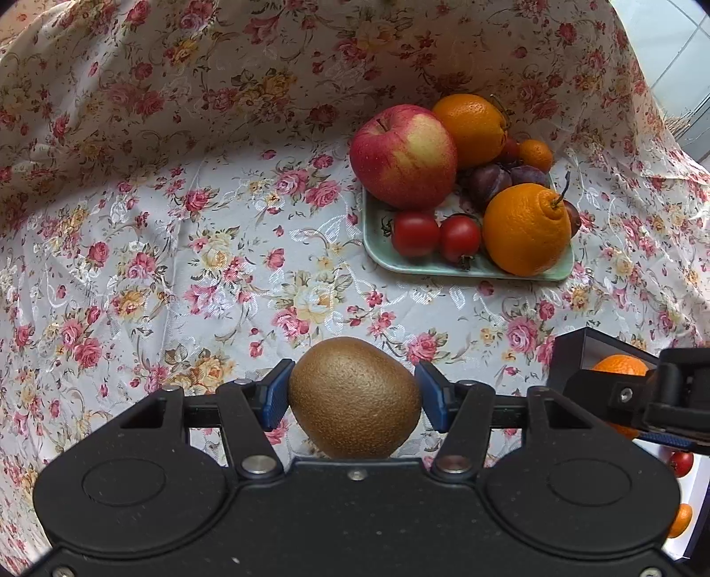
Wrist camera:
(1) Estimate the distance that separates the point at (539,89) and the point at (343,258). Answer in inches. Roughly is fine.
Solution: 10 inches
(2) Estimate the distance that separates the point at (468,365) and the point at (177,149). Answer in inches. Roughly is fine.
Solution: 12 inches
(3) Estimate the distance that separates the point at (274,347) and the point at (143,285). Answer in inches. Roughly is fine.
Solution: 5 inches
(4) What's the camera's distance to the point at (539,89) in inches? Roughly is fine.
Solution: 9 inches
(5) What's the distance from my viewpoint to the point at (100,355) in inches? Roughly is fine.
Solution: 8 inches
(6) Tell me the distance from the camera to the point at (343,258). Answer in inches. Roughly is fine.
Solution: 9 inches
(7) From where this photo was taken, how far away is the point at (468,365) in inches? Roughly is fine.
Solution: 9 inches
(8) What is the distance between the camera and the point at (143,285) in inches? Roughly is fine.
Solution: 8 inches
